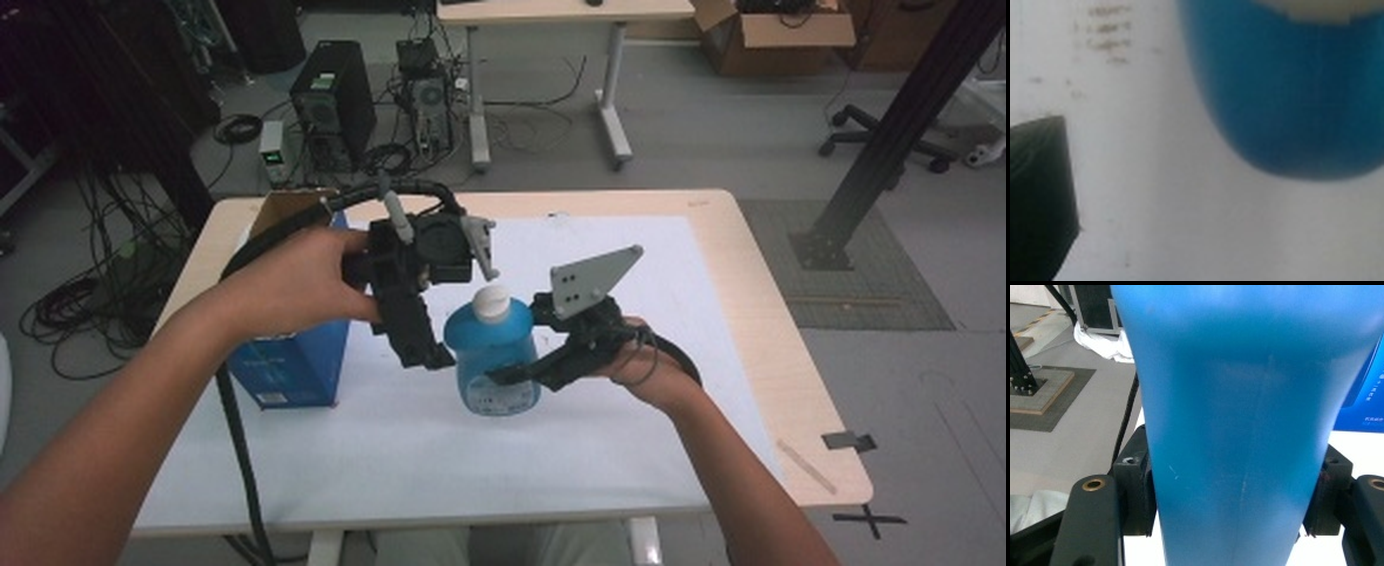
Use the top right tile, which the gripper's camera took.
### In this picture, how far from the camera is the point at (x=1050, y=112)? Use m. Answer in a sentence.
The camera sees the point at (x=1050, y=112) at a depth of 0.371 metres.

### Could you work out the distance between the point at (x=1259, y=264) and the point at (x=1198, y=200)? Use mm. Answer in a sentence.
Between the point at (x=1259, y=264) and the point at (x=1198, y=200), the distance is 58 millimetres.

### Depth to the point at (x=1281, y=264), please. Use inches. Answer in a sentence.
The camera is separated from the point at (x=1281, y=264) by 13.7 inches.

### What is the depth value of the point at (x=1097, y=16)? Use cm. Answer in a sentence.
From the lens, the point at (x=1097, y=16) is about 35.6 centimetres away.

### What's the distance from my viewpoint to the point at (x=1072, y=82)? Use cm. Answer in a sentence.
From the lens, the point at (x=1072, y=82) is about 36.5 centimetres away.

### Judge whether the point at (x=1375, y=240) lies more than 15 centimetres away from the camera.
Yes

